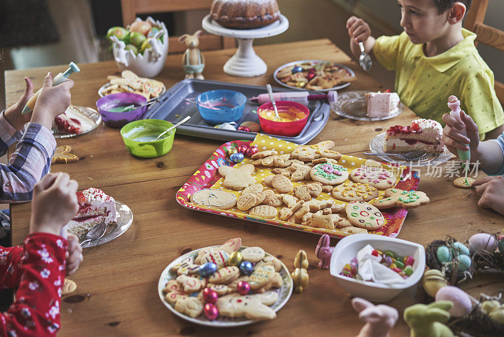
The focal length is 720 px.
What's the distance from my viewpoint to point (457,174) in cm? Reply in plain English.

The camera is separated from point (457,174) by 159 cm.

Please identify which of the metal baking tray at pixel (205,130) and the small white bowl of candy at pixel (376,266) is nearest the camera. Reply in plain English.

The nearer to the camera, of the metal baking tray at pixel (205,130) and the small white bowl of candy at pixel (376,266), is the small white bowl of candy.

Work out how far the white plate of cookies at pixel (225,284) is from the camera's viewpoint. Report lengths in cm. Reply in plain English.

Looking through the camera, the white plate of cookies at pixel (225,284) is about 125 cm away.

how far away is the white cake stand at pixel (245,46) from the small white bowl of candy at pixel (376,266)
Report lengths in cm. Reply in plain English.

Straight-line distance, the small white bowl of candy at pixel (376,266) to the white cake stand at pixel (245,46): 108 cm.

How far apart, point to point, are the colorful cookie platter at pixel (215,179) and the white plate of cookies at pixel (225,284) in cm? Reply in plain English.

Straight-line distance, the colorful cookie platter at pixel (215,179) to the white plate of cookies at pixel (225,284): 39 cm.

Range to the colorful cookie platter at pixel (215,179) in cm? Reply in plain English.

From the viewpoint of this photo, the colorful cookie platter at pixel (215,179) is 159 cm away.

